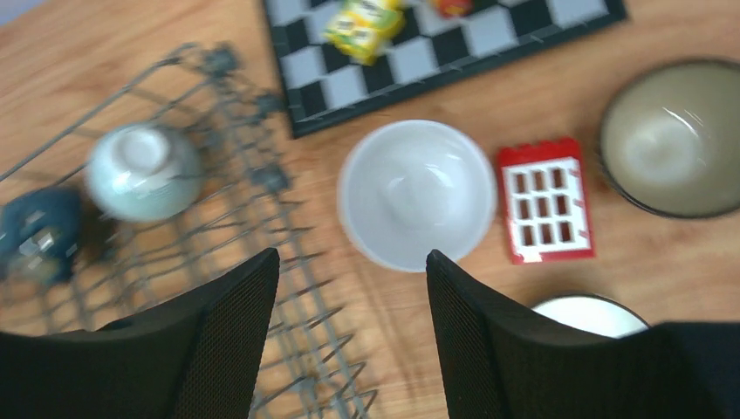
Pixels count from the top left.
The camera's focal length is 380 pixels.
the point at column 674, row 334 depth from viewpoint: 3.3 cm
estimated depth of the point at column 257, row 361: 11.7 cm
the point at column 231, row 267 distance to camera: 42.7 cm
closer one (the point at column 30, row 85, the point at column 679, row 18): the point at column 679, row 18
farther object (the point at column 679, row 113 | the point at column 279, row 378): the point at column 279, row 378
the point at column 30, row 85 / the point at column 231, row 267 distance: 42.0 cm
